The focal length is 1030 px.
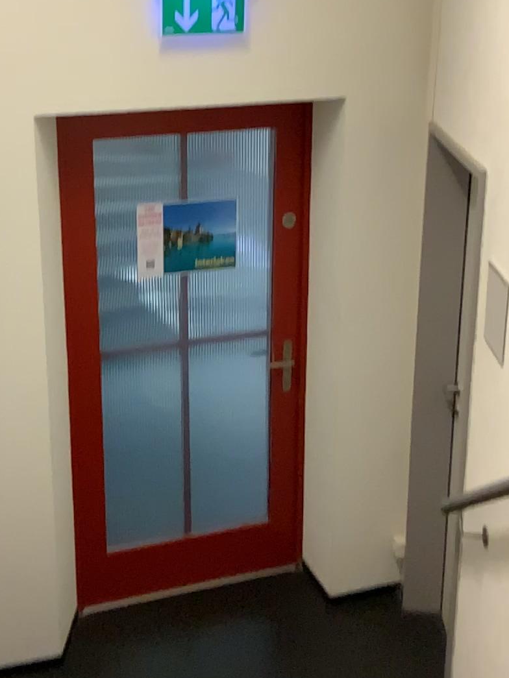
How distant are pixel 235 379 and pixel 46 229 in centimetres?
111

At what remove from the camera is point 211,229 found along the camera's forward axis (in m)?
4.07

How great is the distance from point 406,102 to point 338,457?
142 centimetres

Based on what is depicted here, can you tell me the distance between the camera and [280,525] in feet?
15.0

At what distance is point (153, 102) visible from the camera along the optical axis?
11.3 feet

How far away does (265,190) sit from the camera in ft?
13.7

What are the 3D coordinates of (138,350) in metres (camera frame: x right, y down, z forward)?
(-0.47, 0.05, 4.21)

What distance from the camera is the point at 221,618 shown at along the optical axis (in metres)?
4.34

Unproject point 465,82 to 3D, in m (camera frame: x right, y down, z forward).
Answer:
(0.63, -0.76, 3.09)

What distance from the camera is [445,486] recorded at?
4.04 metres

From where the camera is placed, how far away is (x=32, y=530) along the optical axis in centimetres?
387

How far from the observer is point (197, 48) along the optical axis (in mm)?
3454

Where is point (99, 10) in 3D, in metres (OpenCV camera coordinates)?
(-0.50, -1.08, 3.29)

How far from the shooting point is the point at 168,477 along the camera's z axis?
14.3 feet
